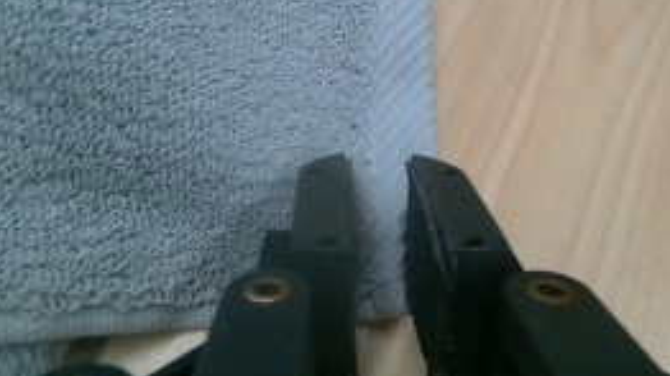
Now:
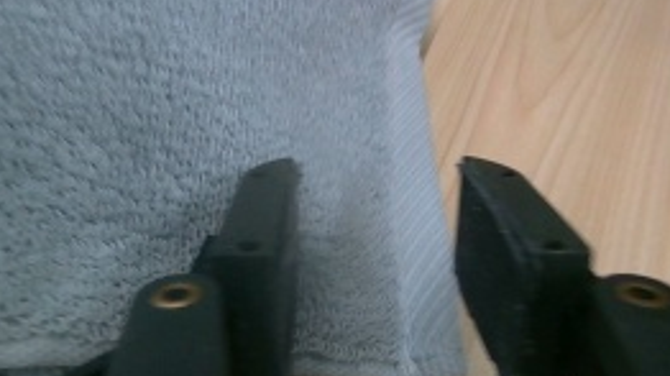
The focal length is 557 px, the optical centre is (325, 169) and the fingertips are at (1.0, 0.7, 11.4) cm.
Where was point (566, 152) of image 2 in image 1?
[651, 92]
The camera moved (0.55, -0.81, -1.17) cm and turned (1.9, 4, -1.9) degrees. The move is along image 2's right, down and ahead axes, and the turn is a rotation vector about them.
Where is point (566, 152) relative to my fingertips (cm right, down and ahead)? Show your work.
Match in image 1: (651, 92)
Lens distortion: small
Without the rotation = (651, 92) rotated by (-1.9, -4, 1.9) degrees = (602, 123)
Parallax in x = 602 − 566 = 36 px
Pixels from centre = 602 − 325 = 277 px
Depth = (focal length × move right − pixels from centre × move ahead) / parallax = (557 × 0.55 − 277 × (-1.17)) / 36 = (306.35 − (-324.09)) / 36 = 630.44 / 36 = 17.5 cm
Right of the camera = (x − centre x) × depth / focal length = (566 − 325) × 17.5 / 557 = 7.6 cm
Down from the camera = (y − centre y) × depth / focal length = (152 − 169) × 17.5 / 557 = -0.5 cm
Offset = (right, down, depth) − fingertips = (7.6, -0.5, 17.5) − (1.0, 0.7, 11.4) = (6.6, -1.2, 6.1) cm
Is that point where the fingertips would close? no
